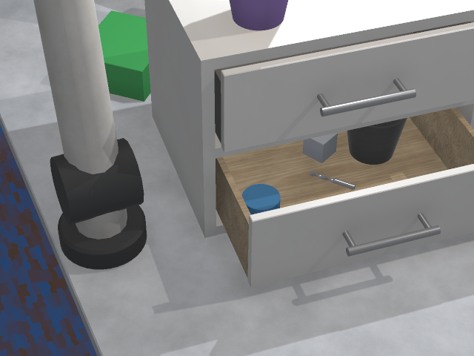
Question: what depth is the block at [321, 147] at
No need to be exact. Use a full sentence.
Answer: In this image, the depth of the block at [321, 147] is roughly 1.4 m.

Question: distance camera the cylinder at [261, 198]
No need to be exact. Use a full sentence.
Answer: The cylinder at [261, 198] has a depth from the camera of 1.3 m.

Question: What's the camera depth reading for pixel [45, 182]? No need to be exact. Use a full sentence.
Answer: Relative to the camera, pixel [45, 182] sits at a depth of 1.4 m.

Question: Determine whether pixel [143, 159] or pixel [318, 9] is closer to the camera. Use a full sentence.
Answer: Measured from the camera, the closer of pixel [143, 159] and pixel [318, 9] is pixel [318, 9].

